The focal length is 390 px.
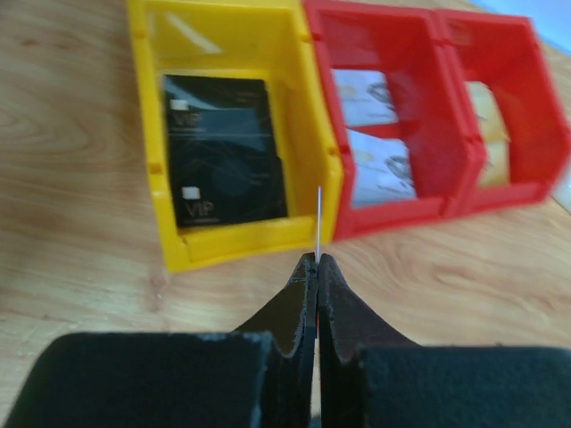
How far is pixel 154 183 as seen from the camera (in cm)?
22.8

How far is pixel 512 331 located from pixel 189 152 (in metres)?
0.339

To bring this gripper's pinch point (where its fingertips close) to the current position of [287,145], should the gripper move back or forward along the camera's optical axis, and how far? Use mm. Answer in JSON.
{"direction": "forward", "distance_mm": 176}

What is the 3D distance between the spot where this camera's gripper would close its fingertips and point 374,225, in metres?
0.169

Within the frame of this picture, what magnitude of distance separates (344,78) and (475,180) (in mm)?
156

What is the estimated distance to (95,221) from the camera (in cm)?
28.8

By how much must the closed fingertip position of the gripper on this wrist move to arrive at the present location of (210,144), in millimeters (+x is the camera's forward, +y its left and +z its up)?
(167, 72, 74)

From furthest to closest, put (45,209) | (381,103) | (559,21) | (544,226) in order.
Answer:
(559,21), (544,226), (381,103), (45,209)

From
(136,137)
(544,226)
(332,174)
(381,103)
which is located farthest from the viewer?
(544,226)

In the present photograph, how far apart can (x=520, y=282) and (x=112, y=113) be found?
1.327 feet

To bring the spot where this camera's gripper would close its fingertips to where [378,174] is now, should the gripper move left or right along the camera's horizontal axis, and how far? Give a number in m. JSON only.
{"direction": "right", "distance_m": 0.074}

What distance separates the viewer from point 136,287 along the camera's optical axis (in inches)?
11.14

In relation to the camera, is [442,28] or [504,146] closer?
[442,28]

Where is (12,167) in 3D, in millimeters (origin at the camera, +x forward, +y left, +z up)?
(283, 188, 32)

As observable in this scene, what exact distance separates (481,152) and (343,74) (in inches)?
5.92

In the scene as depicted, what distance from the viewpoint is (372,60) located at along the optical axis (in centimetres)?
36.2

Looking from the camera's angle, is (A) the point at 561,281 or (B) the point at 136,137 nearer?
(B) the point at 136,137

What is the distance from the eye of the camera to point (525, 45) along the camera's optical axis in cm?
35.5

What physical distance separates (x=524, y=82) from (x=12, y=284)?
1.515ft

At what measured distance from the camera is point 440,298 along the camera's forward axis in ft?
1.121

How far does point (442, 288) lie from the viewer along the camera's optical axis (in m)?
0.345

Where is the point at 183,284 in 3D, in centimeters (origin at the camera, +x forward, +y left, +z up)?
(29.1, 7.4, -5.2)

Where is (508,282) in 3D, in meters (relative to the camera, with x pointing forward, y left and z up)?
(0.365, -0.225, -0.069)

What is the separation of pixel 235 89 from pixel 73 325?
0.216m

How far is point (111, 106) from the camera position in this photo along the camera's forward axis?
0.312m

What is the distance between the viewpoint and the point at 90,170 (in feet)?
0.970

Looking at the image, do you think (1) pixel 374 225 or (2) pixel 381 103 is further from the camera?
(2) pixel 381 103
